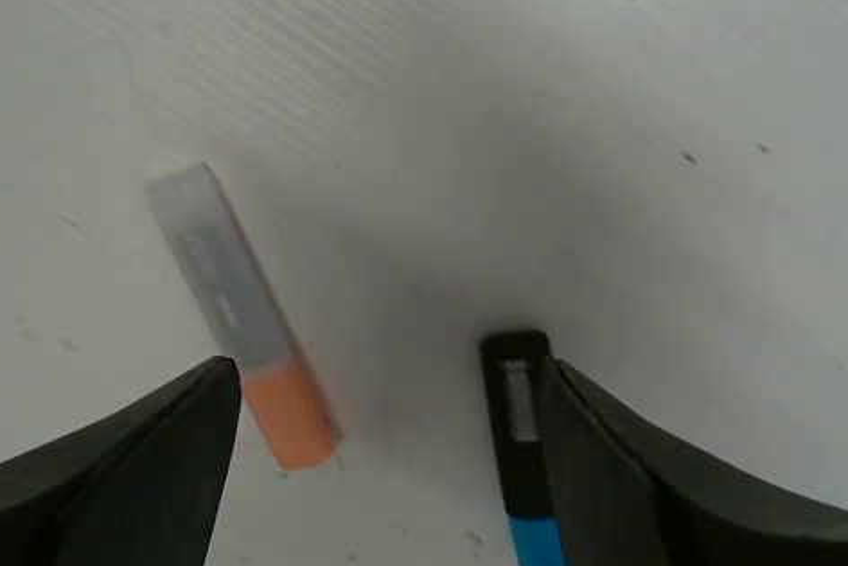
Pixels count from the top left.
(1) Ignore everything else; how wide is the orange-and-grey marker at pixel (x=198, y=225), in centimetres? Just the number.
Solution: 2.4
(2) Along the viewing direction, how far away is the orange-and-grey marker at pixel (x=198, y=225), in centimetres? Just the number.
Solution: 23.8
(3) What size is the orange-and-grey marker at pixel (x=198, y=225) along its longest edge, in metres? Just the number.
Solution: 0.116
